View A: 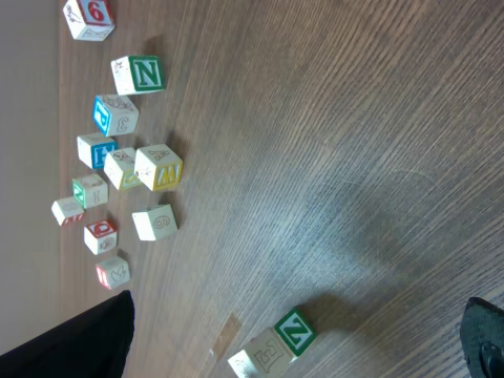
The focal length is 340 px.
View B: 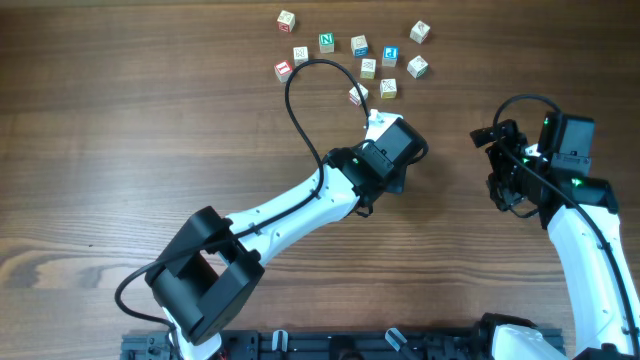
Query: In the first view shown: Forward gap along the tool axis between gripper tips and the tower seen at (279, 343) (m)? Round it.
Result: 0.11
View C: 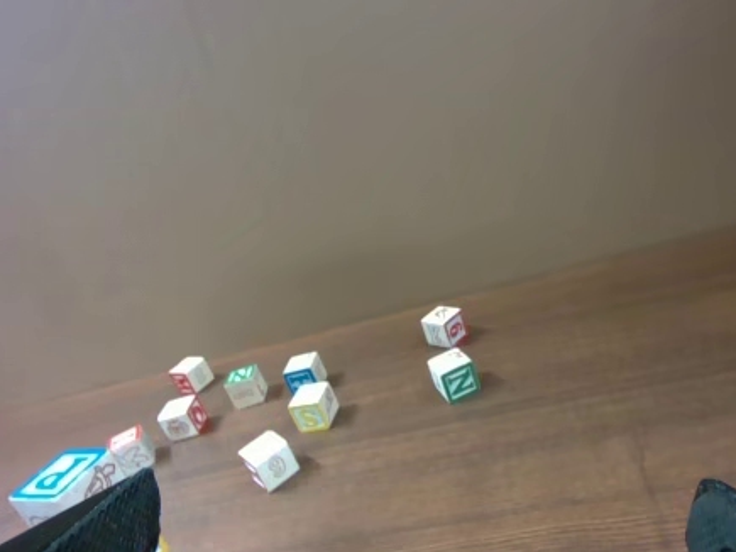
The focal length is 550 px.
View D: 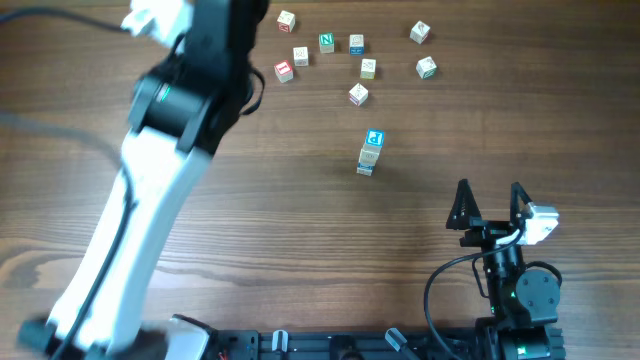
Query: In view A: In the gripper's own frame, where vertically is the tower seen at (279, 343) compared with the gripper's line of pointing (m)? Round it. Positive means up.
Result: -0.14
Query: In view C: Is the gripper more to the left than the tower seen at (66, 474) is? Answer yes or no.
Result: no
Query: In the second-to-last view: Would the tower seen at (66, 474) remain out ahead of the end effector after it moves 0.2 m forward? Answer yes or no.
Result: no
